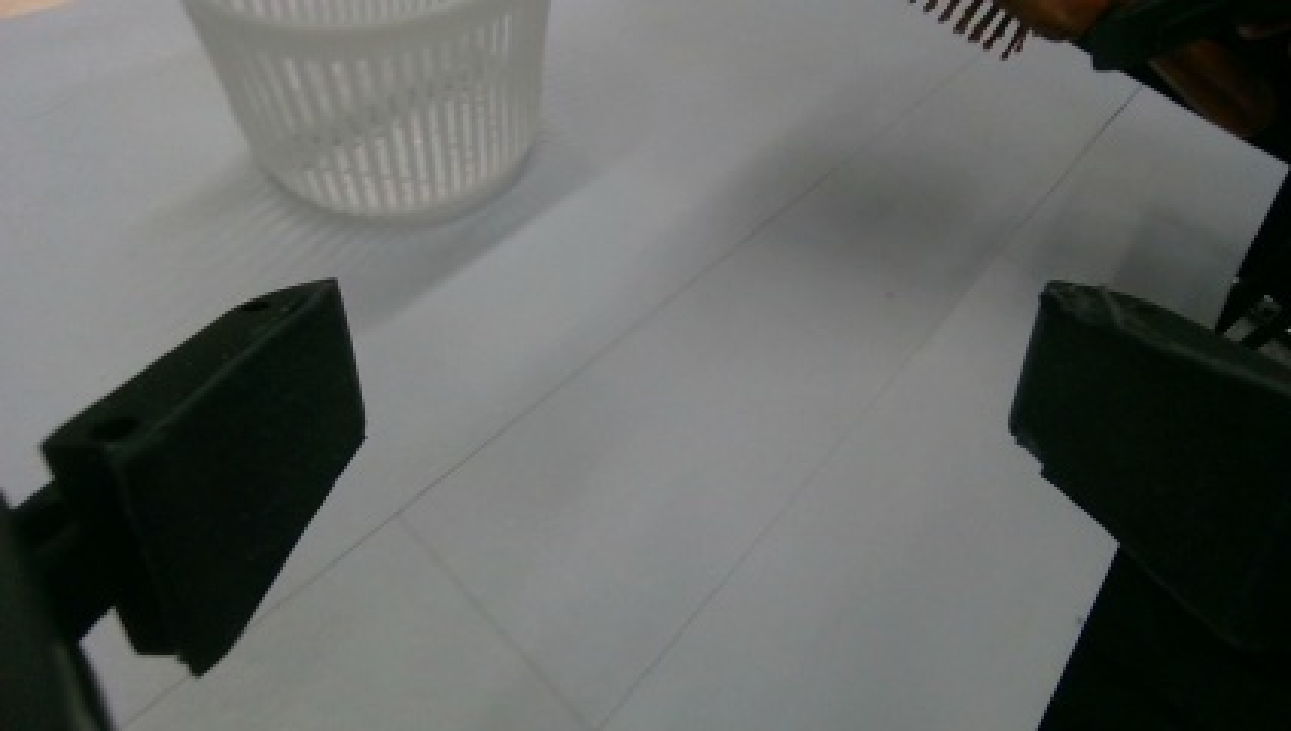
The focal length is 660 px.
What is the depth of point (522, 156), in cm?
30.2
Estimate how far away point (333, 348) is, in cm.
8.0
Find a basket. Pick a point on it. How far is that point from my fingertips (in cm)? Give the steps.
Where the fingertips would meet: at (675, 337), depth ≈ 10.8 cm
Basket: at (382, 89), depth ≈ 21.9 cm
Ahead = object depth − fingertip depth = 21.9 − 10.8 = 11.1 cm
Right of the fingertips ≈ -9.3 cm
Down from the fingertips ≈ -8.7 cm
Distance = √(ahead² + right² + down²) = √(11.1² + (-9.3)² + (-8.7)²) = 16.9 cm
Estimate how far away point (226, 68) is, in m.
0.224
